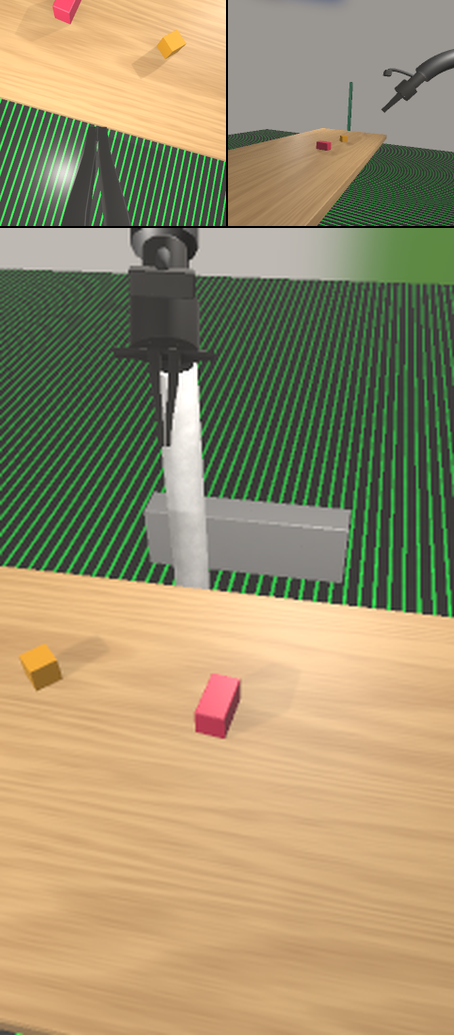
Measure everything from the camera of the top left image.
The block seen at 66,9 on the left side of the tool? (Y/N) Y
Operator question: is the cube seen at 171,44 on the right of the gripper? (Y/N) Y
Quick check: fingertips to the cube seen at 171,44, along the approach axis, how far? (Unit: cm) 24.1 centimeters ahead.
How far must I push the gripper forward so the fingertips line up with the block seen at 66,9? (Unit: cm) The block seen at 66,9: 26.4 centimeters.
